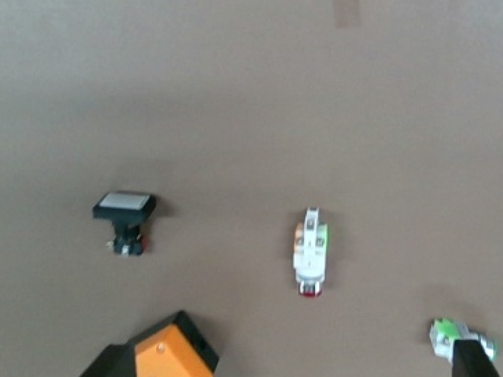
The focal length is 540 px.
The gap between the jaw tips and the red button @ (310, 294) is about 358 mm.
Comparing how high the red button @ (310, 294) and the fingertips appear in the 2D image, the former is higher.
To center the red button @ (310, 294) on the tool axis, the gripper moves 11 mm to the left and 105 mm down.
